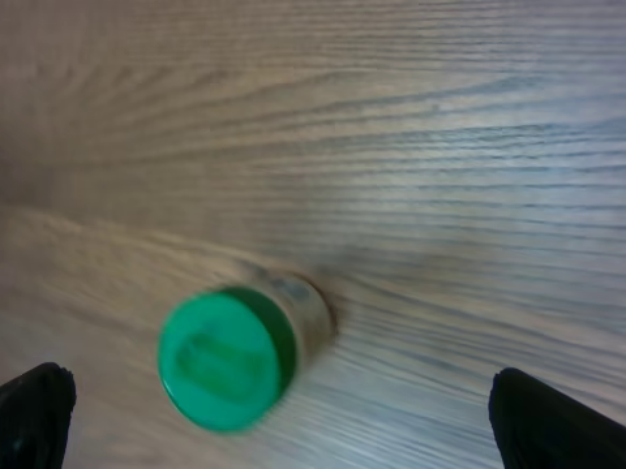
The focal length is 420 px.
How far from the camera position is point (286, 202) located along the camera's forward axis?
27.1 centimetres

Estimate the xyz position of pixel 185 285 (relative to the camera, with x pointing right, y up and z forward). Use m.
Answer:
(-0.091, -0.037, 0.297)

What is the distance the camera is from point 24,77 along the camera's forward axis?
0.348m

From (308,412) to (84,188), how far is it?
24.2 centimetres

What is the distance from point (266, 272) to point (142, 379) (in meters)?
0.134

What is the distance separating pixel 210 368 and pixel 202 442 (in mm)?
137

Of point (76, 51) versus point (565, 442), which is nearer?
point (565, 442)

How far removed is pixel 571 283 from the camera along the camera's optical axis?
0.221m

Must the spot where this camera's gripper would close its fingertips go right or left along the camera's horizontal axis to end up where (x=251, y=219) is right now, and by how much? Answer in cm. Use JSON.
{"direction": "left", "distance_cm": 3.6}

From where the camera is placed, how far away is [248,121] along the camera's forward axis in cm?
27.9

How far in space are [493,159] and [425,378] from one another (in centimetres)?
12.7

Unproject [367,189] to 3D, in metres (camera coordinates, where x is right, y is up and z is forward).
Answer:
(0.032, 0.027, 0.254)

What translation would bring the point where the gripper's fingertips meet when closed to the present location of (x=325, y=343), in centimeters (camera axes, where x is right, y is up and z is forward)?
(1.2, -2.8, 15.1)

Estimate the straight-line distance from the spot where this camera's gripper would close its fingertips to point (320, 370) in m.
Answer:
0.179

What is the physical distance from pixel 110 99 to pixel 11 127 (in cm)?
11.5

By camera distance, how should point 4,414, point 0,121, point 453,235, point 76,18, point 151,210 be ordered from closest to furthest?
1. point 4,414
2. point 453,235
3. point 151,210
4. point 76,18
5. point 0,121

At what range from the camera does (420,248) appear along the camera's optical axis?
0.803ft

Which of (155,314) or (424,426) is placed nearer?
(424,426)

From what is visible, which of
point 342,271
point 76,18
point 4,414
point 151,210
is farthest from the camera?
point 76,18

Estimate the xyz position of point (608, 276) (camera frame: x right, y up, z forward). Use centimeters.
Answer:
(14.6, -2.1, 21.6)

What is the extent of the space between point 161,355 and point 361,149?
160 millimetres

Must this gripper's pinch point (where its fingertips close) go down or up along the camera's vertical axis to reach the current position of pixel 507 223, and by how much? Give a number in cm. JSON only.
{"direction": "up", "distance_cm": 4.0}

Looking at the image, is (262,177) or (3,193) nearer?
(262,177)

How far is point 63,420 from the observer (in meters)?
0.091

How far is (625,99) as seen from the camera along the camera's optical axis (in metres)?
0.212

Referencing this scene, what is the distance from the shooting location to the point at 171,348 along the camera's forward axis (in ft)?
0.656

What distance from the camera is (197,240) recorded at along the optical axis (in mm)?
293
